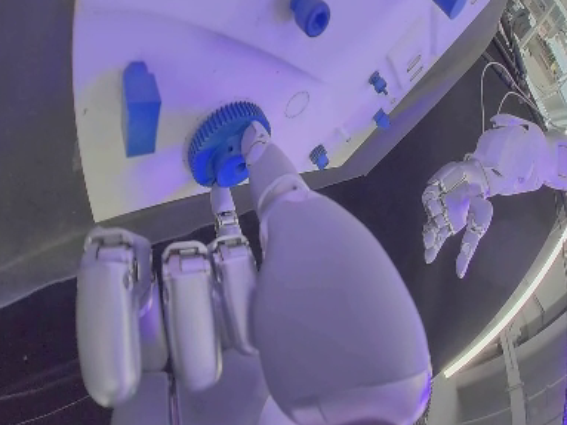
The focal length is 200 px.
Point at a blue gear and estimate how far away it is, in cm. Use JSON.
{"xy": [215, 156], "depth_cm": 11.8}
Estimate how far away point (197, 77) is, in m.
0.082
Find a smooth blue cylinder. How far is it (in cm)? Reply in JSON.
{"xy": [141, 102], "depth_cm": 5.2}
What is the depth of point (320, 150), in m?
0.237
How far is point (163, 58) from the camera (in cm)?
6.4
